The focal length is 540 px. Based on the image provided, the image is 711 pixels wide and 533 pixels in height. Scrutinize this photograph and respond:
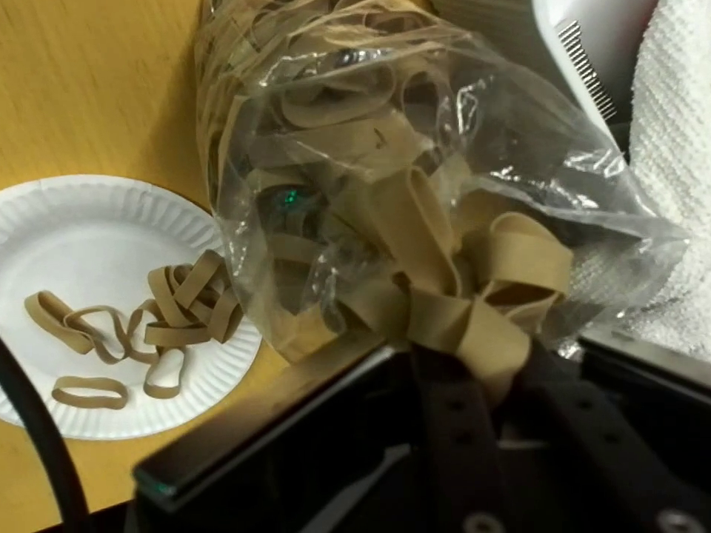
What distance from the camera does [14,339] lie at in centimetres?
38.6

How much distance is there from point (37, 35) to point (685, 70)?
0.343 meters

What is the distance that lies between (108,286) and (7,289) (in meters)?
0.063

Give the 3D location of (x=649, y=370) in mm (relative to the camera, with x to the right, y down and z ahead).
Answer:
(62, 22, 115)

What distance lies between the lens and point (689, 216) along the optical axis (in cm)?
26.1

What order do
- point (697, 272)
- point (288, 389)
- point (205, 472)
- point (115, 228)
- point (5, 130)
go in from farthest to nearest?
point (115, 228)
point (5, 130)
point (697, 272)
point (288, 389)
point (205, 472)

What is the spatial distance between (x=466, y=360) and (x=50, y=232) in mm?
330

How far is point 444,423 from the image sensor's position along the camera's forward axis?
9.2 centimetres

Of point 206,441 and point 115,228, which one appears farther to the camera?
point 115,228

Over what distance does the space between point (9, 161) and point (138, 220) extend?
0.263 ft

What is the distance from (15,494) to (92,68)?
371 mm

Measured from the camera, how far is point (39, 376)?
0.405 m

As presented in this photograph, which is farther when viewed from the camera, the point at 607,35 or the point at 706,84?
the point at 607,35

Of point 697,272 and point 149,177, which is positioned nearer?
point 697,272

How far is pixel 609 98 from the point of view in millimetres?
364

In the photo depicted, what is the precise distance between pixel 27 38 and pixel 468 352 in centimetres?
31.4

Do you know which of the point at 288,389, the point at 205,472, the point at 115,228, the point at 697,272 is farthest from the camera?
the point at 115,228

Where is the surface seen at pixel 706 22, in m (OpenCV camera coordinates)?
(0.179, -0.125, 0.278)

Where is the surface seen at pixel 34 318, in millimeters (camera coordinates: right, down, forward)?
(-223, 36, 377)

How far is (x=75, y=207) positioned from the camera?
349 mm

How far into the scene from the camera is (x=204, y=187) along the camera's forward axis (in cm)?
36.6

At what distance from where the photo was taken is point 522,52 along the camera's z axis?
217mm

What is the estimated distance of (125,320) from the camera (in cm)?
40.1
